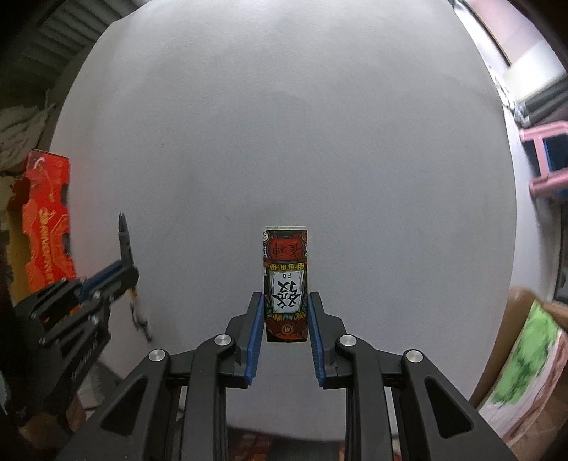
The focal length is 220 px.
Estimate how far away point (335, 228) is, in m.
0.156
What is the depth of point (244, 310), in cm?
16.6
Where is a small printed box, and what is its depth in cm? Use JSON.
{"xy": [284, 245], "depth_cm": 11.0}
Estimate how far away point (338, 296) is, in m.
0.159
